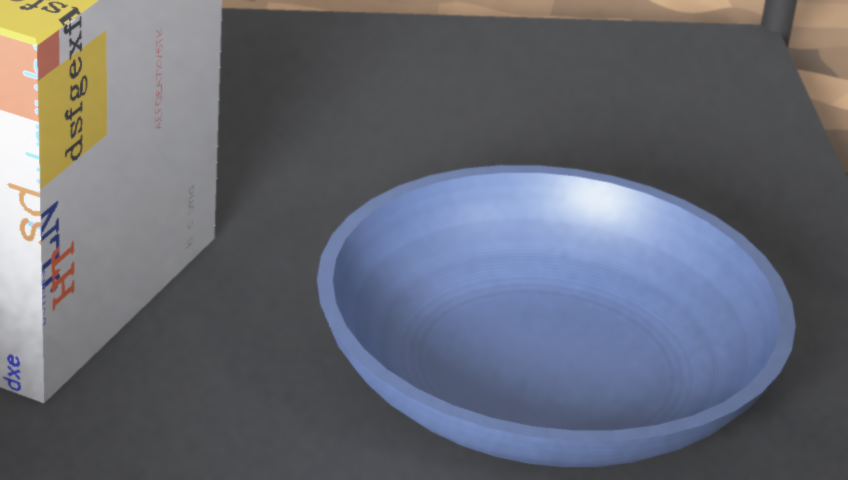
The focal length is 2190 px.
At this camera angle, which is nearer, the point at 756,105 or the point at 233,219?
the point at 233,219

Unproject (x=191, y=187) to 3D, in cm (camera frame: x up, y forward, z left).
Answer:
(1.1, 44.6, 4.7)

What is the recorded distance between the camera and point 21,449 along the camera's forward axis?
40.3 centimetres

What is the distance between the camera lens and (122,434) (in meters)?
0.409

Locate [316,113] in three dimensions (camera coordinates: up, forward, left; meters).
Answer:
(0.030, 0.513, 0.025)

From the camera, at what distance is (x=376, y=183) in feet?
1.607

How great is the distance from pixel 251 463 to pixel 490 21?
7.44 inches

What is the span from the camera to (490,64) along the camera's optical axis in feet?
1.772

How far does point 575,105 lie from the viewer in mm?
526

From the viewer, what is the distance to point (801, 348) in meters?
0.449

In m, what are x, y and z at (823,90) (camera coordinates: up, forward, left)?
(0.038, 0.561, -0.102)

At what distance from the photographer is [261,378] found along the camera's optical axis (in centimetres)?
42.7

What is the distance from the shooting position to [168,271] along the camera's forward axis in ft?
1.470

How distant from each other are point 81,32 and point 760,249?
16.9 cm

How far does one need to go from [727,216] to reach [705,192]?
0.010 metres

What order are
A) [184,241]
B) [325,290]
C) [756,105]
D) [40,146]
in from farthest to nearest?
[756,105] > [184,241] > [325,290] > [40,146]

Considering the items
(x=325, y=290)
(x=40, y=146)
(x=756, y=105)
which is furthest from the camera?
(x=756, y=105)

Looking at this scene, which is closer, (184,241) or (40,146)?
(40,146)

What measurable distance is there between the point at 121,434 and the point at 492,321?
80 mm

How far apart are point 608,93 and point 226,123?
9.5cm

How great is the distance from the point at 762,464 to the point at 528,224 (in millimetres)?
75

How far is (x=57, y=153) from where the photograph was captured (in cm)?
38.9

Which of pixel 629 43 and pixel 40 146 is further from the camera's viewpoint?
pixel 629 43
